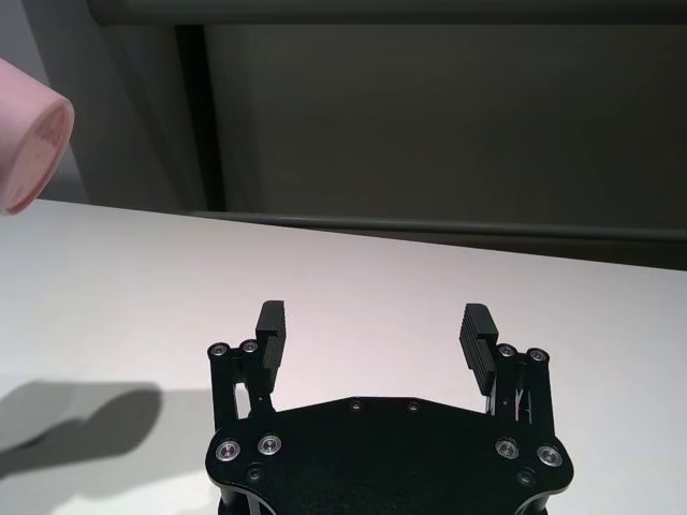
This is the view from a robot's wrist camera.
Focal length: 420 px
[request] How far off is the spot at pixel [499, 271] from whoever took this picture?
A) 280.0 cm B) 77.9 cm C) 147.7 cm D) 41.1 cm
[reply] D
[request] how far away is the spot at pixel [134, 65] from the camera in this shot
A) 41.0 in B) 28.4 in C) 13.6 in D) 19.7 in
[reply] B
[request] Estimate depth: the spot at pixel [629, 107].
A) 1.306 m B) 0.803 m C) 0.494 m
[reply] B
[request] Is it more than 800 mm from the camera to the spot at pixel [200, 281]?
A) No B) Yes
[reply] A
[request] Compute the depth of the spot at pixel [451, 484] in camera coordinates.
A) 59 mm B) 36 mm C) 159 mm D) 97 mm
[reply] D
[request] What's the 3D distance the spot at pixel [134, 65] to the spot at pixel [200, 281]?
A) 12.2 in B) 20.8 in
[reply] B
